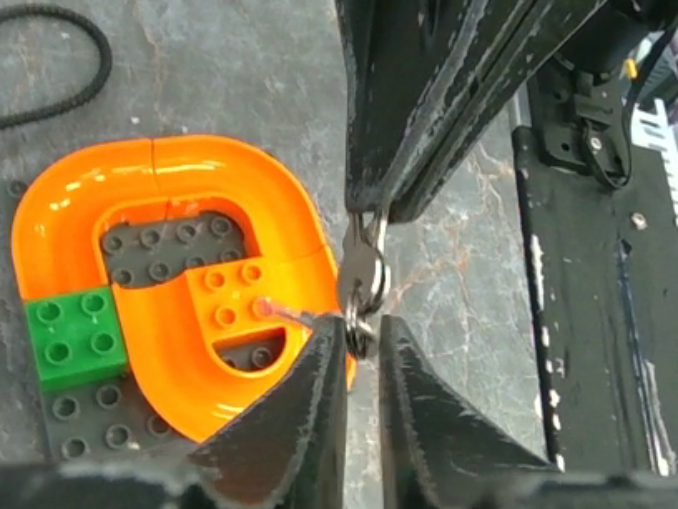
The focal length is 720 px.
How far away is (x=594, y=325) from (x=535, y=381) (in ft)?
0.183

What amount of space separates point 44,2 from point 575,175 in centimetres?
31.5

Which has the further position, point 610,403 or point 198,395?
point 610,403

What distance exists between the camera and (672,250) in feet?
1.446

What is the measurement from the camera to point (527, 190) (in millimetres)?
423

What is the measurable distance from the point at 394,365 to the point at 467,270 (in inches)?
10.62

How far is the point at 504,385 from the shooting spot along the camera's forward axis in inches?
14.21

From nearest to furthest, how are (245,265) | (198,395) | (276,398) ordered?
(276,398), (198,395), (245,265)

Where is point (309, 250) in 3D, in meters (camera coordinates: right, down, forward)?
(-0.013, -0.002, 0.324)

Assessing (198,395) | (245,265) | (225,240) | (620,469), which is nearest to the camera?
(198,395)

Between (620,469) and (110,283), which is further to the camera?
(620,469)

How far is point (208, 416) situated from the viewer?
3.71 inches

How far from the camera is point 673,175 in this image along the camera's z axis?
0.472m

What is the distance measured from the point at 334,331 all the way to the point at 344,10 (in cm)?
6.8

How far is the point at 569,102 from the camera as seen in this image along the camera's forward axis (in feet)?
1.467

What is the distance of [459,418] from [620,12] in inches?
15.38

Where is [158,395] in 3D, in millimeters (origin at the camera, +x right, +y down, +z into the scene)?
(-67, 53, 273)

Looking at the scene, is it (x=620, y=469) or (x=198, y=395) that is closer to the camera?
(x=198, y=395)

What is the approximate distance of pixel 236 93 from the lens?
38.1 cm

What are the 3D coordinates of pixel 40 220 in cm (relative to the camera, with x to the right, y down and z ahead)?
(-11.8, -1.4, 29.0)

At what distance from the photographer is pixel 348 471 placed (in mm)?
316

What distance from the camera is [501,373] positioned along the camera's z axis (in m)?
0.363
